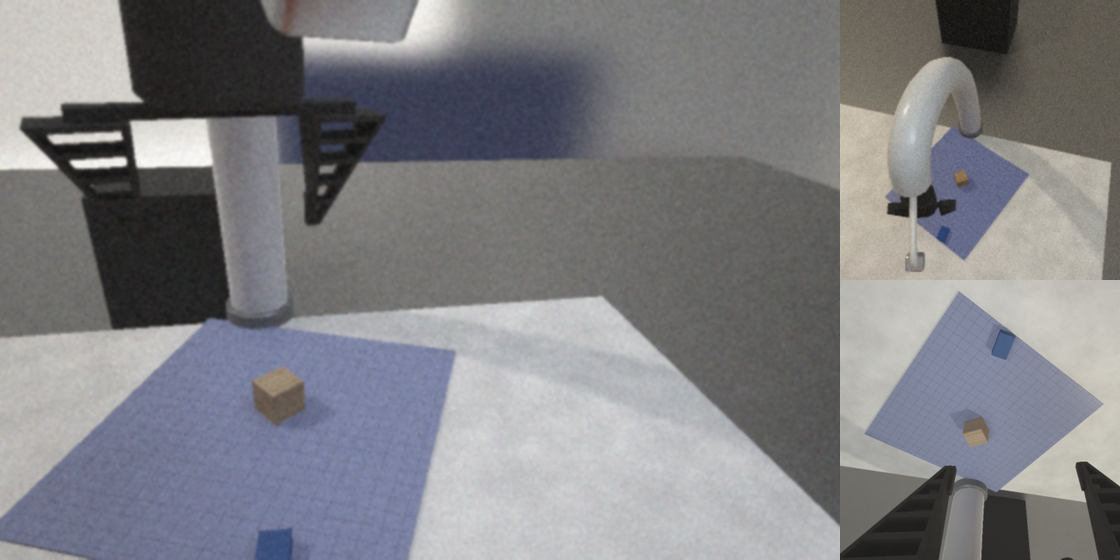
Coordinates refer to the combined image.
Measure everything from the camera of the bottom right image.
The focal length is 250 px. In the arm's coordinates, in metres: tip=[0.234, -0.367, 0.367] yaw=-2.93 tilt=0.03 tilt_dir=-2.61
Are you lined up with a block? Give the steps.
Block: at (1003, 344)
Spot straight below the gripper: (1007, 316)
Error right in the picture: about -0.008 m
Error up in the picture: about -0.039 m
Picture right, in the arm's axes = (cos(yaw), sin(yaw)) = (cos(-2.93), sin(-2.93)) = (-0.978, -0.210)
Picture up, in the arm's axes = (-sin(yaw), cos(yaw)) = (0.210, -0.978)
Move = error right * picture right + error up * picture up = -0.008 * (-0.978, -0.210) + (-0.039) * (0.210, -0.978) = (0.000, 0.040) m
Goal = tip + move = (0.234, -0.367) + (0.000, 0.040) = (0.234, -0.327) m
Distance to move = sqrt(0.000^2 + 0.040^2) = 0.040 m
Lined up (within 0.02 m)? 0.040 >= 0.02, so no
